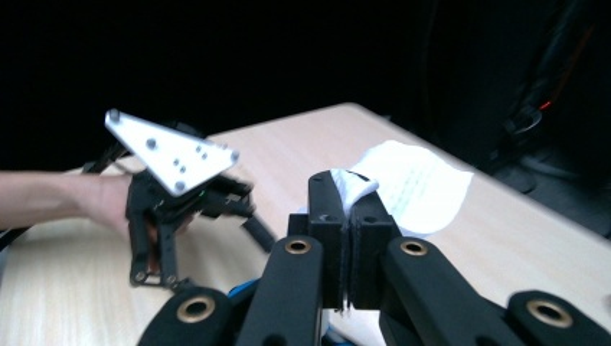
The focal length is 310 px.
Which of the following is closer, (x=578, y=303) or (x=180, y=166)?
(x=180, y=166)

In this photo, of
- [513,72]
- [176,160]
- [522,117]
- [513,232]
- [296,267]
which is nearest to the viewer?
[296,267]

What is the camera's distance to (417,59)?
132.4 centimetres

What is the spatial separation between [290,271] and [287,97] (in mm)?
1101

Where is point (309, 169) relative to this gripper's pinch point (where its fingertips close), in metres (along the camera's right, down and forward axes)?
(-0.003, -0.012, 0.374)

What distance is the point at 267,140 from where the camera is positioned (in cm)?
55.6

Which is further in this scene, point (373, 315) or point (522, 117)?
point (522, 117)

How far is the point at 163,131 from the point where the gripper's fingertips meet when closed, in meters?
0.164

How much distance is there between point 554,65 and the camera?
1.499 meters

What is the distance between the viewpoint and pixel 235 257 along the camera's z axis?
34.3 centimetres

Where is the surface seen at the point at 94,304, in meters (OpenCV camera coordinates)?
(-0.198, 0.125, 0.293)

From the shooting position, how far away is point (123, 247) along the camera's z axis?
0.350 m

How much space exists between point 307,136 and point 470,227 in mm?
303

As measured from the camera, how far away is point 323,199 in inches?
3.40

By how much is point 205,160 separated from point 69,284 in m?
0.207

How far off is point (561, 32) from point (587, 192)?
2.612 ft

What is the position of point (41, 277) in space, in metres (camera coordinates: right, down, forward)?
(-0.267, 0.106, 0.314)

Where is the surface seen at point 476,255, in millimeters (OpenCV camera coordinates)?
(195, 95, 354)

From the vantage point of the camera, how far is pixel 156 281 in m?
0.259

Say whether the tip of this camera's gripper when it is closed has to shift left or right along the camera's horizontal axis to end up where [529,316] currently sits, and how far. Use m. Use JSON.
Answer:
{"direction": "right", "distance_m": 0.028}

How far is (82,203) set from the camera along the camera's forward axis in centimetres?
28.8

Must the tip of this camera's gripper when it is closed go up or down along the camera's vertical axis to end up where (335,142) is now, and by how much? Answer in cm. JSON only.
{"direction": "up", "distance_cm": 6.1}

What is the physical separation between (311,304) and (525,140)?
1.988 meters

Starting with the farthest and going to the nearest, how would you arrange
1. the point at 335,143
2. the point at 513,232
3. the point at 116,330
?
the point at 335,143
the point at 513,232
the point at 116,330

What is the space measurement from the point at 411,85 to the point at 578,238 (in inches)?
44.32

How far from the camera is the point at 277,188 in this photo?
44.4 cm
